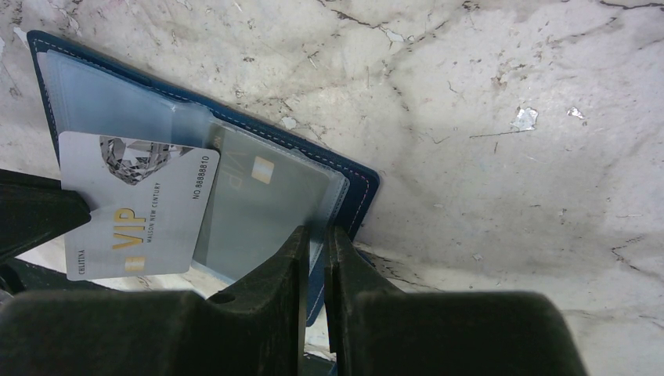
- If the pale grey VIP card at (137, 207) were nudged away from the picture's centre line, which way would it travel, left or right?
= left
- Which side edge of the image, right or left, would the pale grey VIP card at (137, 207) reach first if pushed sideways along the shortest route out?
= left
